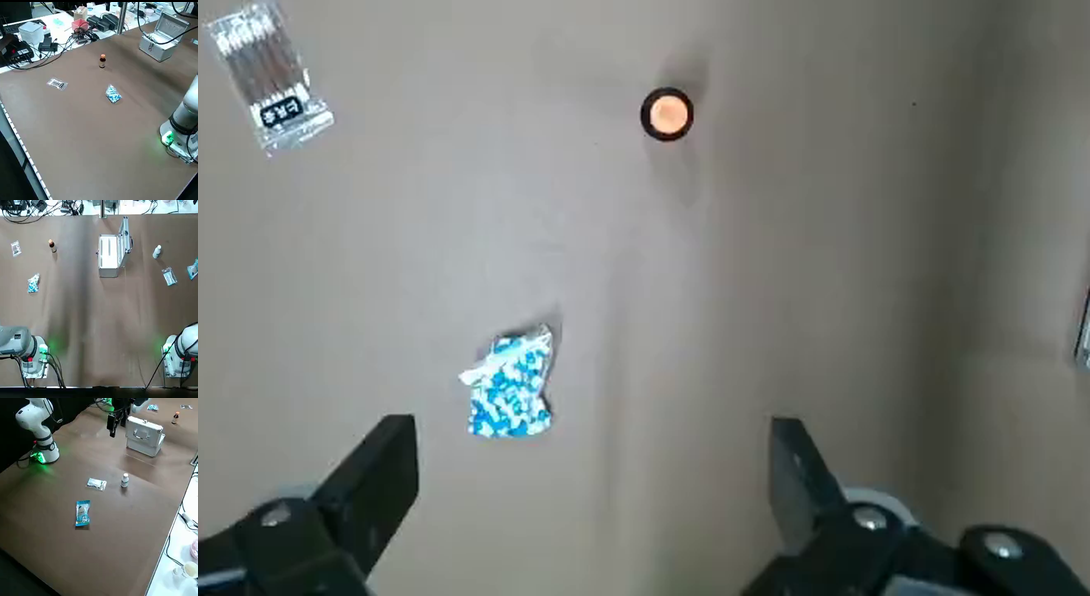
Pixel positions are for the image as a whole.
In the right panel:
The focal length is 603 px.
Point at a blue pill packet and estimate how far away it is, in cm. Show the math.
Position in the image: (507, 388)
Edge pixels: (508, 329), (508, 438)
Span in the image = 438 - 329 = 109 px
Physical span ≈ 11.0 cm
Distance = focal length · physical span / span in the image = 603 · 11.0 / 109 = 60.9 cm
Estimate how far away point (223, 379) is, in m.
0.618
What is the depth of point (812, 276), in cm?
59.1
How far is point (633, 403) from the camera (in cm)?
61.7
